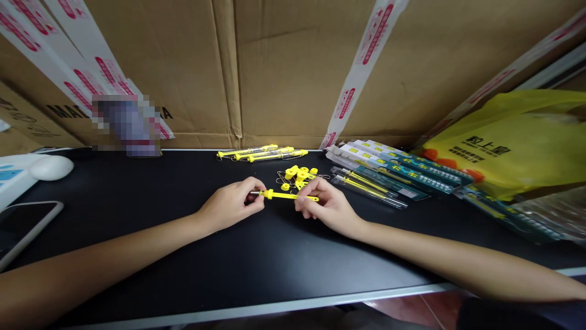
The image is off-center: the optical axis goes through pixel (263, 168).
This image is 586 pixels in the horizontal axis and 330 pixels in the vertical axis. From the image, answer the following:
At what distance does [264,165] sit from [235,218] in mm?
193

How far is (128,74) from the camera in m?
0.261

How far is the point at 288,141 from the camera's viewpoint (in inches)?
16.78

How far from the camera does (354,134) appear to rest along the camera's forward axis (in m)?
0.420

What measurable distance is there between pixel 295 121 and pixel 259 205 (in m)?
0.285

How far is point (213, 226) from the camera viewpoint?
22.0cm

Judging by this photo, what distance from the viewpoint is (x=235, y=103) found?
32.1 cm

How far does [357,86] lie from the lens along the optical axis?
0.311 meters

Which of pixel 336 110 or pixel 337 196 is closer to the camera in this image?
pixel 337 196

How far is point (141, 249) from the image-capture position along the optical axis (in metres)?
0.182

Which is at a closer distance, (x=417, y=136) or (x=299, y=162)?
(x=299, y=162)

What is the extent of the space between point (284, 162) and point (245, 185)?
7.72 inches

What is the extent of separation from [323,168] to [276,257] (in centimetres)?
26.9

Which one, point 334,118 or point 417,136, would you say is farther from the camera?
point 417,136

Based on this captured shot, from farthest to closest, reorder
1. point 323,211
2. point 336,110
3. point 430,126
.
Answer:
point 430,126 > point 336,110 > point 323,211

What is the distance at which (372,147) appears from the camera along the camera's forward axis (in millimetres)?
377

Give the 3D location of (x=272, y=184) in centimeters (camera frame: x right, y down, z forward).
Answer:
(2.0, 4.6, 32.9)

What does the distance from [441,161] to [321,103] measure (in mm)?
364

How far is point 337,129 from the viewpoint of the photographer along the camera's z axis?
399mm

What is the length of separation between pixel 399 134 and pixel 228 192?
1.740 ft

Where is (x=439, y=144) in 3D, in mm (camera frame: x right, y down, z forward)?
(451, -82, 383)

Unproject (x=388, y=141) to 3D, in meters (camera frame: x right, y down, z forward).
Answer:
(0.382, -0.108, 0.454)

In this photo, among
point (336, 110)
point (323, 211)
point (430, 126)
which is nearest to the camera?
point (323, 211)
